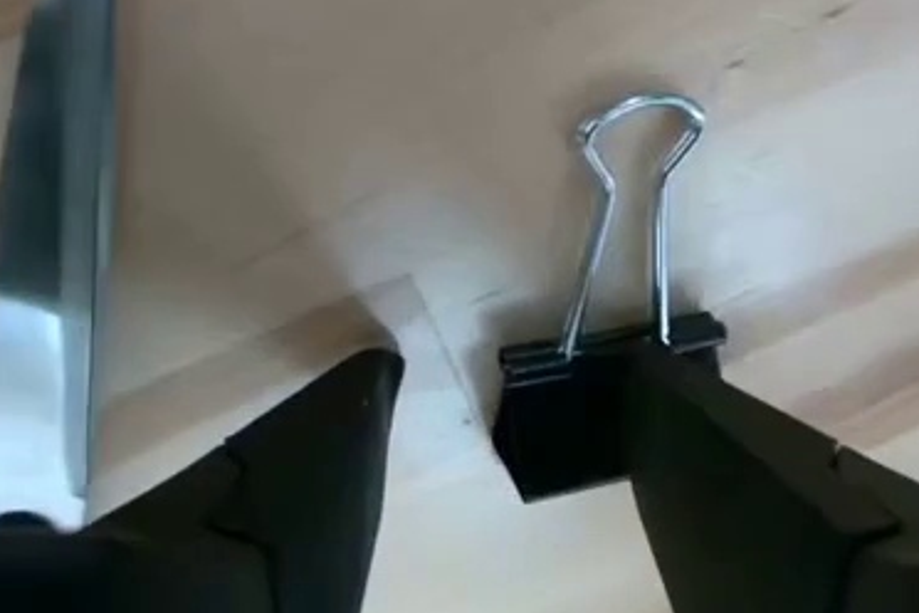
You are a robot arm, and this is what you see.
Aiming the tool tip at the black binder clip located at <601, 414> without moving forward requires 1.2 centimeters to the right and 0.1 centimeters down.
